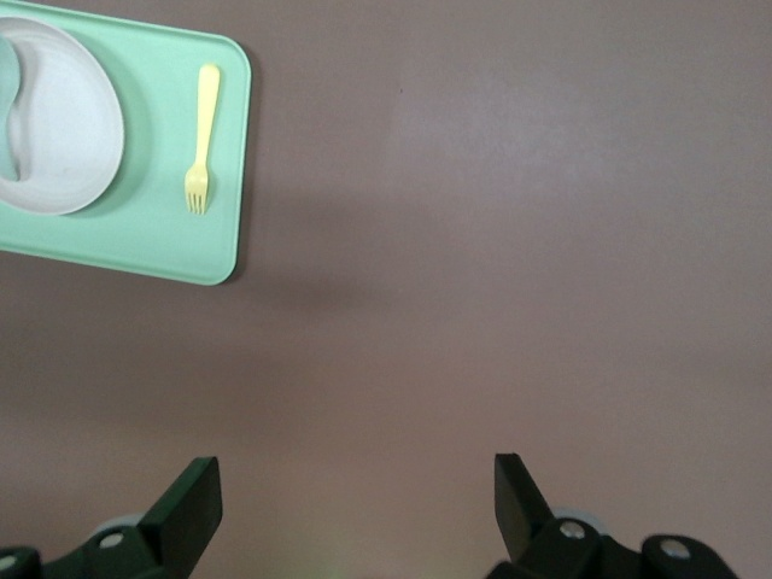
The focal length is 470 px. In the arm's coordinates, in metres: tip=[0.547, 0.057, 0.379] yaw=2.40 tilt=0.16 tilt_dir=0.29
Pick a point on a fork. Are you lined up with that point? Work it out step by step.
Fork: at (197, 177)
Spot straight below the gripper: (402, 261)
Error right in the picture ≈ -0.225 m
Error up in the picture ≈ 0.095 m
Picture right, in the arm's axes = (cos(yaw), sin(yaw)) = (cos(2.40), sin(2.40)) = (-0.737, 0.675)
Picture up, in the arm's axes = (-sin(yaw), cos(yaw)) = (-0.675, -0.737)
Move = error right × picture right + error up × picture up = -0.225 × (-0.737, 0.675) + 0.095 × (-0.675, -0.737) = (0.102, -0.222) m
New position = tip + move = (0.547, 0.057) + (0.102, -0.222) = (0.649, -0.165) m
Distance to move = √(0.102² + (-0.222)²) = 0.244 m
Lined up (within 0.02 m)? 0.244 ≥ 0.02, so no
